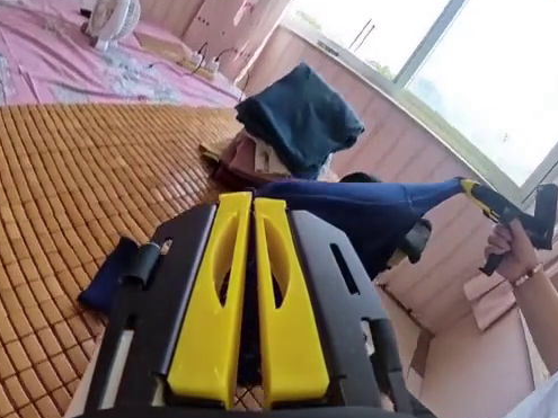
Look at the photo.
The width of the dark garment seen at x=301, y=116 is 0.23 m.
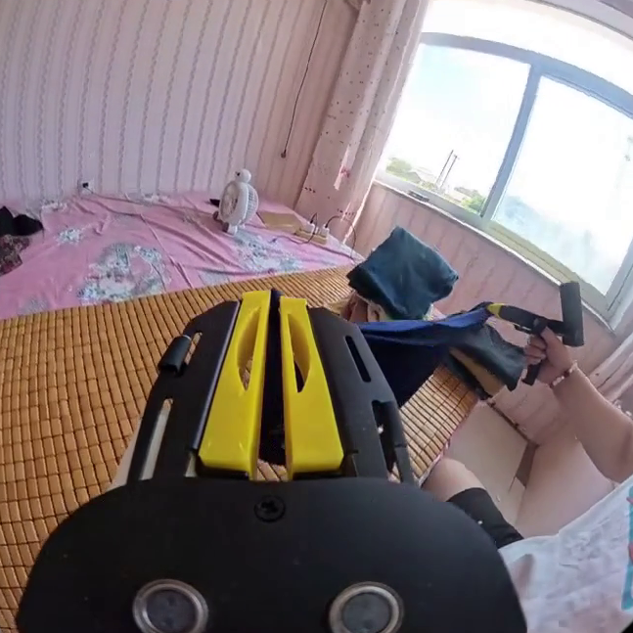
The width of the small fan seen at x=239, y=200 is 0.23 m.
